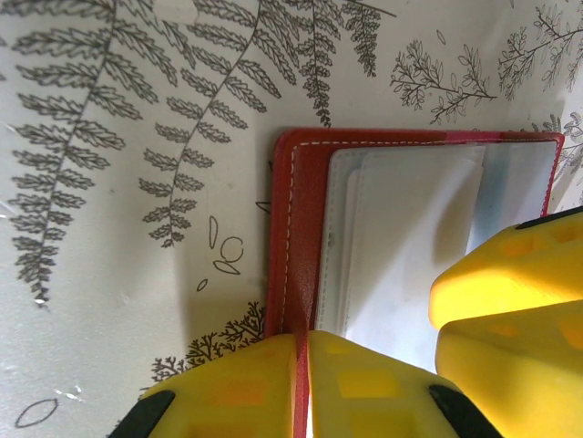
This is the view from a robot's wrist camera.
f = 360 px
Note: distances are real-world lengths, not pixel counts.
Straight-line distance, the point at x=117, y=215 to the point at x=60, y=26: 3.0 cm.
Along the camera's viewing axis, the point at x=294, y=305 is 9.0 cm out.
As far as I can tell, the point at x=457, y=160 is 11.7 cm from the camera.
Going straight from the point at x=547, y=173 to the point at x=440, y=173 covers 9.1 cm.
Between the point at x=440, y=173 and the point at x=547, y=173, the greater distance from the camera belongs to the point at x=547, y=173.
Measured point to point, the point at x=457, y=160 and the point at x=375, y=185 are 3.9 cm apart.
